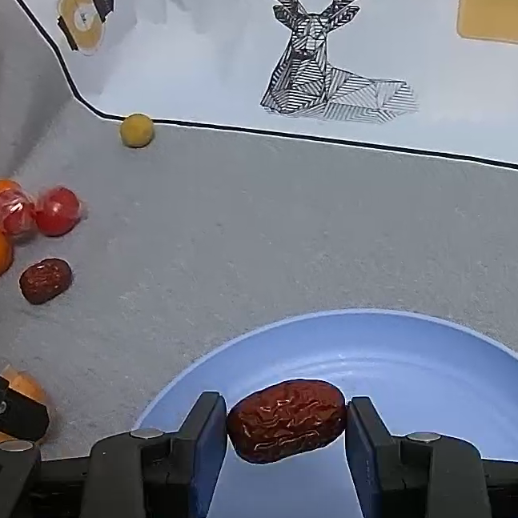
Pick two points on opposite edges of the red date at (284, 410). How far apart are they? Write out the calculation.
Physical size ≈ 1.8 cm
Opposite edges: (276, 383), (297, 453)
Size in pixels = √((297 - 276)² + (453 - 383)²) = 73 px
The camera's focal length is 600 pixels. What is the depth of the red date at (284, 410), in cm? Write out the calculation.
Distance = focal length × physical size / size in pixels = 600 × 1.8 / 73 = 14.8 cm
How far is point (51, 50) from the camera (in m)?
0.43
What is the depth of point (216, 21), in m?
0.52
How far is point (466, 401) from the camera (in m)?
0.25
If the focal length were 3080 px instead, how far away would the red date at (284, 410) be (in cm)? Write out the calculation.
Distance = focal length × physical size / size in pixels = 3080 × 1.8 / 73 = 75.9 cm
